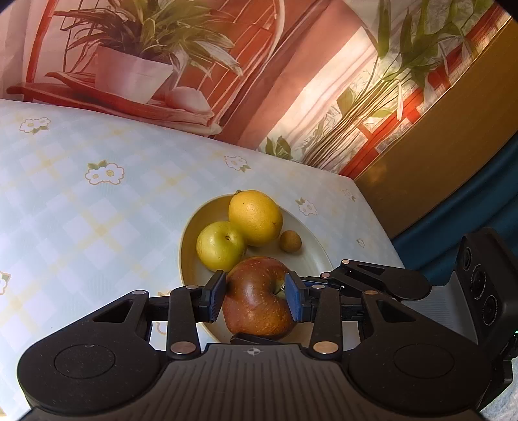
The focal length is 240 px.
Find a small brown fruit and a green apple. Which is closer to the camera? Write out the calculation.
Small brown fruit: at (290, 241), depth ≈ 26.8 cm
Green apple: at (220, 246), depth ≈ 18.6 cm
Depths: 18.6 < 26.8
Closer to the camera: green apple
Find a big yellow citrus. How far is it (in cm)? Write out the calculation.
Pixel: (255, 217)
Edge pixels: (238, 193), (274, 240)
Size in pixels = √((274 - 238)² + (240 - 193)²) = 59 px
Real size ≈ 5.9 cm
Distance = focal length · real size / size in pixels = 240 · 5.9 / 59 = 24.0 cm
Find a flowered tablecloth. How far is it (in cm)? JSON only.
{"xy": [81, 207], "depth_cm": 17.3}
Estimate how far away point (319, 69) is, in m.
0.375
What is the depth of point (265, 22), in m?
0.275
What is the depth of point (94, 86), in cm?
28.0
